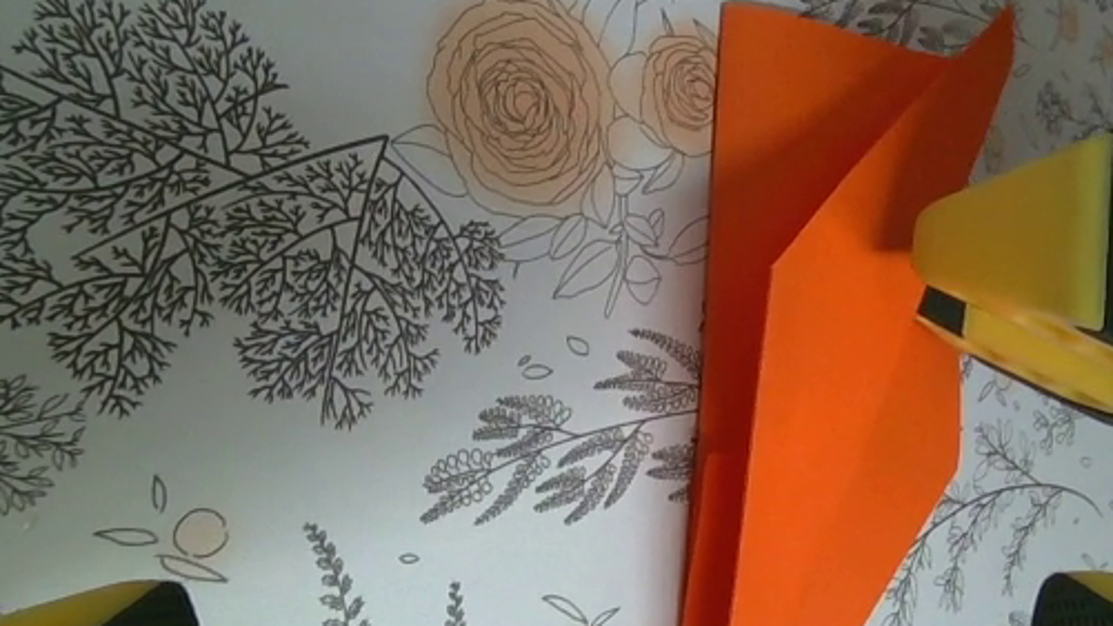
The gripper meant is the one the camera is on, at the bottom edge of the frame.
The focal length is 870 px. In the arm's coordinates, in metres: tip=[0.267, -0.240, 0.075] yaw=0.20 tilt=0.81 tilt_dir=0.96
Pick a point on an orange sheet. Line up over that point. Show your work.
Orange sheet: pixel (827, 427)
Spot straight below the gripper: (386, 534)
Offset right in the picture ≈ 0.090 m
Offset up in the picture ≈ 0.013 m
Picture right, in the arm's axes = (cos(yaw), sin(yaw)) = (cos(0.20), sin(0.20)) = (0.980, 0.199)
Picture up, in the arm's axes = (-sin(yaw), cos(yaw)) = (-0.199, 0.980)
Move = offset right · picture right + offset up · picture up = 0.090 · (0.980, 0.199) + 0.013 · (-0.199, 0.980) = (0.086, 0.031) m
Goal = tip + move = (0.267, -0.240) + (0.086, 0.031) = (0.353, -0.209) m
Length of the move = √(0.086² + 0.031²) = 0.091 m
Lined up already (within 0.02 m)? 0.091 ≥ 0.02, so no
